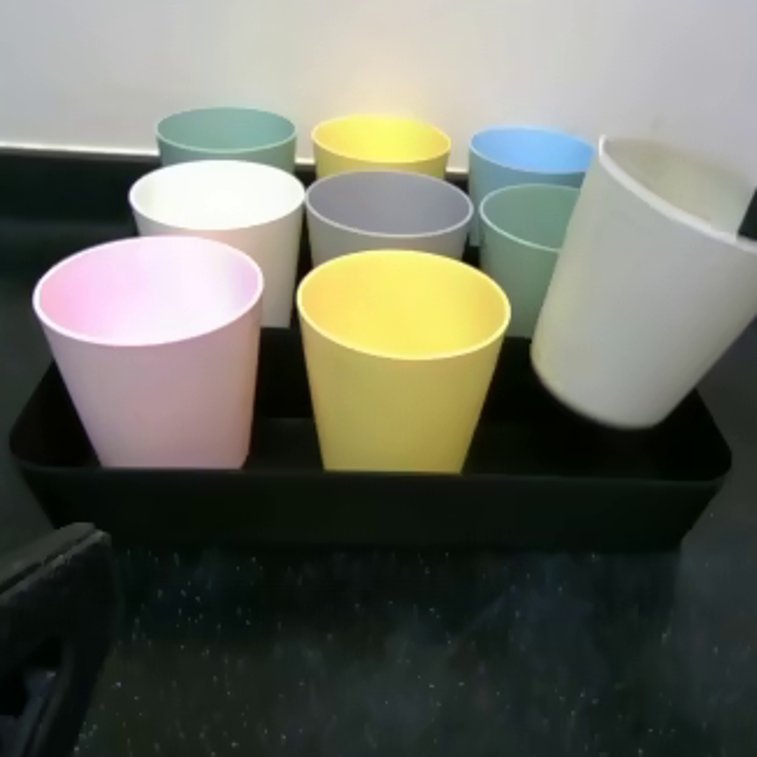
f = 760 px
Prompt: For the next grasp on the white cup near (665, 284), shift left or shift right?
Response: Right.

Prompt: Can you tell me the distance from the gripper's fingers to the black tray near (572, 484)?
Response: 17 centimeters.

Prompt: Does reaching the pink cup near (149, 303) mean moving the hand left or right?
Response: Left.

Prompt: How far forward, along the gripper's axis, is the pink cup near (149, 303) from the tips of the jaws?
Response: 19 centimeters.

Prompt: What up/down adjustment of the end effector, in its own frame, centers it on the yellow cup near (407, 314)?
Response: 5 centimeters down.

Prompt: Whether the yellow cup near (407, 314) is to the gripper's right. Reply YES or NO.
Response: NO.

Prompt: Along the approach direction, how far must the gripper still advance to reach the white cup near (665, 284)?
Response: 14 centimeters.

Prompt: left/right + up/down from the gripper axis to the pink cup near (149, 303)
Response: 12 centimeters left / 4 centimeters down.

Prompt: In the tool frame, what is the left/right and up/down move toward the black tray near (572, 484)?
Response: 4 centimeters right / 8 centimeters down.

